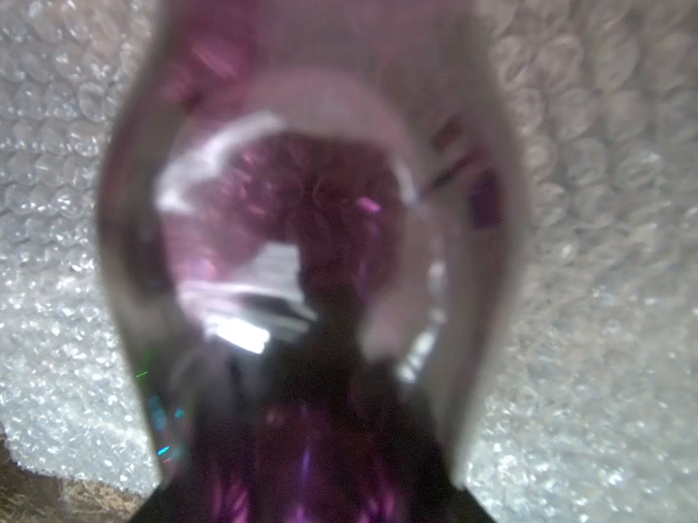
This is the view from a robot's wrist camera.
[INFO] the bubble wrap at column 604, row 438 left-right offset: 3.6 inches right
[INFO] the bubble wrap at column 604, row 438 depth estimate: 3.7 inches
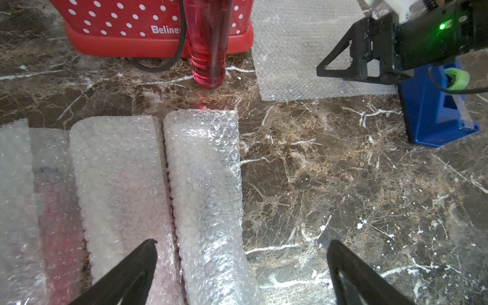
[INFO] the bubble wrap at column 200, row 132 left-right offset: 1.9 inches left
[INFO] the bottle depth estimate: 6.9 inches
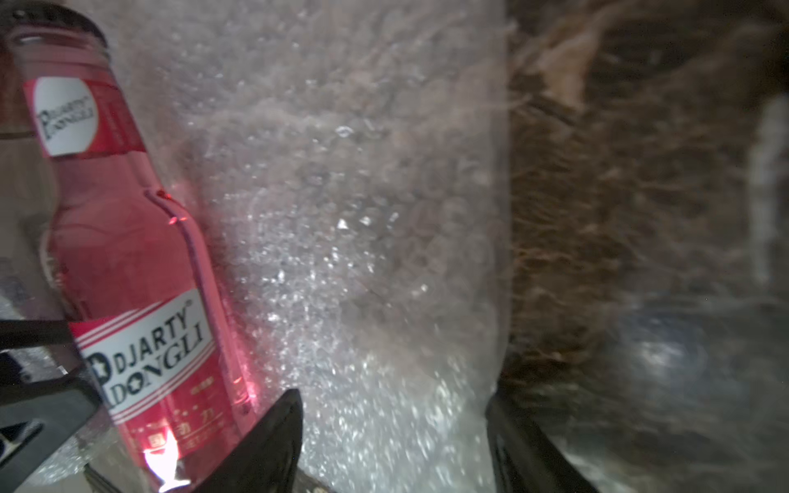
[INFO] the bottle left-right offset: 4.2 inches left
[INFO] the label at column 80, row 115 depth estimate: 4.2 inches
